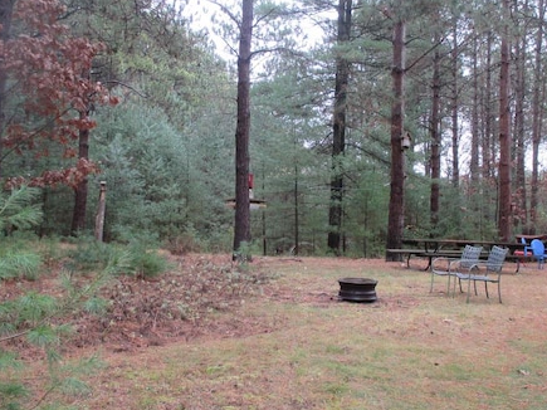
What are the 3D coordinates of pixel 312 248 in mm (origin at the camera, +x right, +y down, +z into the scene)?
(1484, 1629, 19433)

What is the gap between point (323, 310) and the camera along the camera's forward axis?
6.94 metres

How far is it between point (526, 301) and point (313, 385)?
16.9ft

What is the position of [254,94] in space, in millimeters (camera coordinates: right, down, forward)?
(-601, -3600, 16887)

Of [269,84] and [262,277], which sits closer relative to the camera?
[262,277]

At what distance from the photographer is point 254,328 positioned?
6.03 m

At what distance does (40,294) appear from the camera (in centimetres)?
227

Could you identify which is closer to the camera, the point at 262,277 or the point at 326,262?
the point at 262,277

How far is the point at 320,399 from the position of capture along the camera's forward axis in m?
3.84

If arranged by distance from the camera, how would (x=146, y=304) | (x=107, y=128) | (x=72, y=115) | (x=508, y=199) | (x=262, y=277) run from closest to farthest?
(x=146, y=304), (x=262, y=277), (x=72, y=115), (x=508, y=199), (x=107, y=128)

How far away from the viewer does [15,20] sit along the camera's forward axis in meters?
8.44

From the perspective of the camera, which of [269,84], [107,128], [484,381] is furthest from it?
[107,128]

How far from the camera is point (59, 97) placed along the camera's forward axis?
26.4 feet

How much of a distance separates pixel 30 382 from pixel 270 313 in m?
3.25

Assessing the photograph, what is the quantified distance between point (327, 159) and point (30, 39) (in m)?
11.0

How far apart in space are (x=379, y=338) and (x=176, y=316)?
7.91ft

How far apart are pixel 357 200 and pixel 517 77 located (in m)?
11.2

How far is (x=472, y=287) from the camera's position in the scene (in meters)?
9.38

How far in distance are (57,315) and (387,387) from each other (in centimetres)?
278

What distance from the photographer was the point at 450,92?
73.7ft

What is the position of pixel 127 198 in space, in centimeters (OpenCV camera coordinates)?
(-496, -24, 1796)

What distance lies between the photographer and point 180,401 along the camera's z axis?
376 cm

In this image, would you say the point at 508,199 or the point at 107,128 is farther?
the point at 107,128
